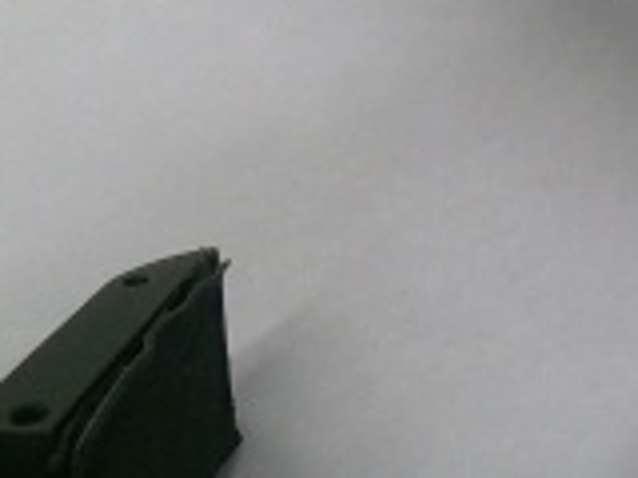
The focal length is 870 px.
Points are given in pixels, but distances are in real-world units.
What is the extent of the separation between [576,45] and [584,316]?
0.152ft

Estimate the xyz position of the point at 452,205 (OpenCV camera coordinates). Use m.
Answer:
(0.019, -0.005, 0.120)

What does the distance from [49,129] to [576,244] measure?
0.08m

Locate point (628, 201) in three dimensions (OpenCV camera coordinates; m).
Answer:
(0.043, -0.005, 0.117)

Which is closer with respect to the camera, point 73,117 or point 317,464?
point 317,464

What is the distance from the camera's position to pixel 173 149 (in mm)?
132

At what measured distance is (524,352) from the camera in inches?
4.25

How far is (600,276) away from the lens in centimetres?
11.2

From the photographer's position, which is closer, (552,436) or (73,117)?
(552,436)

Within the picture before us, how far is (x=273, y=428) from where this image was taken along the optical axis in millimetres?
109

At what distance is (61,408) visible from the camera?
0.219 ft

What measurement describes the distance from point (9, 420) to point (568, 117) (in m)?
0.09

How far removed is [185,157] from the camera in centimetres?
13.1

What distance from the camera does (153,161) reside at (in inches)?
5.18

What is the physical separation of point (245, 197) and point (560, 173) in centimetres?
4.5

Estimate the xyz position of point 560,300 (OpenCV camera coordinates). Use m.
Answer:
(0.032, 0.008, 0.111)

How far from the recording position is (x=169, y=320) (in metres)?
0.08

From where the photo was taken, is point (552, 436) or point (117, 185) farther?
point (117, 185)

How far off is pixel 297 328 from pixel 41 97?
2.24 inches

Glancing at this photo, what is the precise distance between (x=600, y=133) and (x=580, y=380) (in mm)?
39

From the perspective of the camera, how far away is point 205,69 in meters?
0.14
